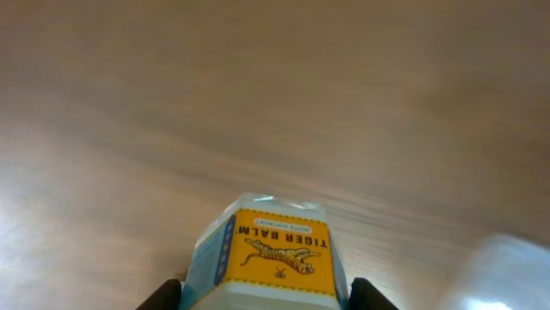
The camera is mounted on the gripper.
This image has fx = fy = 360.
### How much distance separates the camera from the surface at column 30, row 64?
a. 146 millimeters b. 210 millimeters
b

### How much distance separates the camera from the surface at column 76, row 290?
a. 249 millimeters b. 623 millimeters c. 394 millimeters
a

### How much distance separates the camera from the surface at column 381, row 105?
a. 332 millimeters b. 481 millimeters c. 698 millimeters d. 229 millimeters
d

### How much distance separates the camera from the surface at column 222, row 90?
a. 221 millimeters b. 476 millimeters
a

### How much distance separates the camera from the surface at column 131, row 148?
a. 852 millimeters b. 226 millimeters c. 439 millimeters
b

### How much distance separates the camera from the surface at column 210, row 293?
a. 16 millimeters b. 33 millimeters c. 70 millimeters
c

